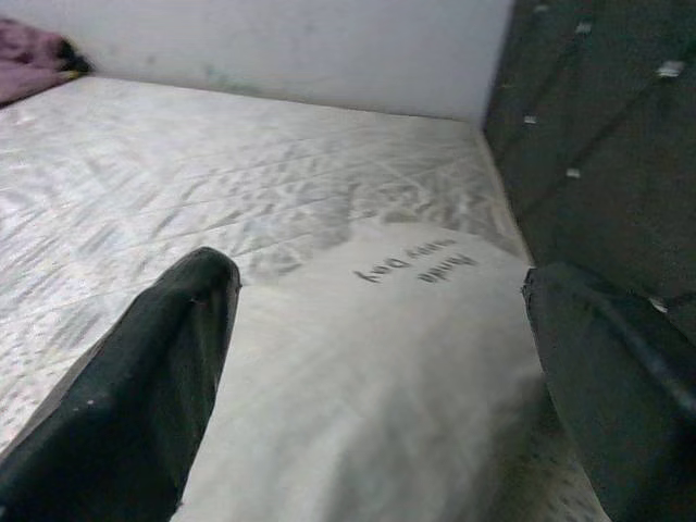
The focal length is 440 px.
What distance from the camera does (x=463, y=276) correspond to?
46.8 cm

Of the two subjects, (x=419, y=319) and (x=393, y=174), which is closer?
(x=419, y=319)

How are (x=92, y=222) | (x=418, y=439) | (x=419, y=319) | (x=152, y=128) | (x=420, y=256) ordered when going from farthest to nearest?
(x=152, y=128), (x=92, y=222), (x=420, y=256), (x=419, y=319), (x=418, y=439)

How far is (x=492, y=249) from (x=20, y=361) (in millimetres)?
585

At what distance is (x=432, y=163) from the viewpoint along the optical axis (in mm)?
1063

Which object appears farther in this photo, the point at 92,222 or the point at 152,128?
the point at 152,128

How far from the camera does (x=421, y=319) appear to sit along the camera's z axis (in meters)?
0.401

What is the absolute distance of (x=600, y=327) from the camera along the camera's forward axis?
7.5 cm

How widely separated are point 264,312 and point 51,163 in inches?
30.41

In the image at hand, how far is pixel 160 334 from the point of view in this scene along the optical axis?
66mm

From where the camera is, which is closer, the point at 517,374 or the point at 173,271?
the point at 173,271

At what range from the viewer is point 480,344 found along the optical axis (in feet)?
1.314

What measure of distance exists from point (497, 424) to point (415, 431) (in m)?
0.082

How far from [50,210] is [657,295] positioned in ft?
2.964

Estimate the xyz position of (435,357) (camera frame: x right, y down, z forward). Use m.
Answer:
(0.073, 0.084, 0.373)

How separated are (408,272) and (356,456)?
0.208 meters

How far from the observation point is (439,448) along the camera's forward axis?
0.327 meters

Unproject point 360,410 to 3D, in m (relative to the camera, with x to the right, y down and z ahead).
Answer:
(0.009, 0.112, 0.324)

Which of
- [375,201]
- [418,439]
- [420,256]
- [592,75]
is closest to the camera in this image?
[418,439]

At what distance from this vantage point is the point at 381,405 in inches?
13.01

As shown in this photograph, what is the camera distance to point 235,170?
0.960m

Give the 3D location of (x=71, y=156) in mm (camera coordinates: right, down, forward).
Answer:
(-593, -217, 949)

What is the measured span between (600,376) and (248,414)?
0.282 m
